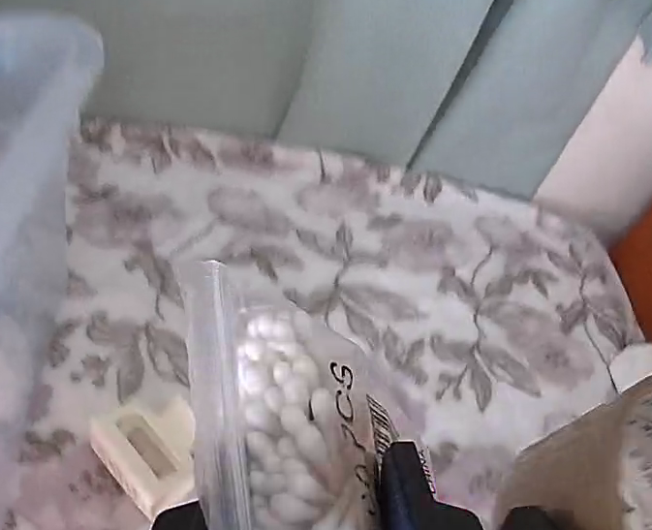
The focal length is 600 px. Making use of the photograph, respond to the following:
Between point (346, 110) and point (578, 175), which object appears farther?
point (578, 175)

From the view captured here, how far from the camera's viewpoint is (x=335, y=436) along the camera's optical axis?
11.1cm

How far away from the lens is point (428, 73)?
403 millimetres

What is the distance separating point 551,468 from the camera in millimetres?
161

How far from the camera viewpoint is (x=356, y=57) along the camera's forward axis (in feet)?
1.284

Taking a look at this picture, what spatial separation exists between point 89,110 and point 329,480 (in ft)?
1.358

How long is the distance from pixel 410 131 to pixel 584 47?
154mm

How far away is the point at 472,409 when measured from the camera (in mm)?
354

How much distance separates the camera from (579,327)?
1.423ft

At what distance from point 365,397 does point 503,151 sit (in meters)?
0.406

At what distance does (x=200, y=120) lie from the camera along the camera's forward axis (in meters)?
0.450

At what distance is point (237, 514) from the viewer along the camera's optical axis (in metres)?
0.096

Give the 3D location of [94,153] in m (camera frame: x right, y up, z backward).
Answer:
(-0.180, 0.089, -0.432)

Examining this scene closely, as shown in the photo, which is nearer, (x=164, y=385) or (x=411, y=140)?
(x=164, y=385)

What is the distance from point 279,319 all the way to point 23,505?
0.700 ft

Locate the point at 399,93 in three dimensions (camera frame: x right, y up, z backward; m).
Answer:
(0.054, 0.126, -0.418)

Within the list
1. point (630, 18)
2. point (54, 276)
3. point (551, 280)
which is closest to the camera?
point (54, 276)

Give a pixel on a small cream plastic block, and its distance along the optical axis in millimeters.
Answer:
(148,441), 269 millimeters
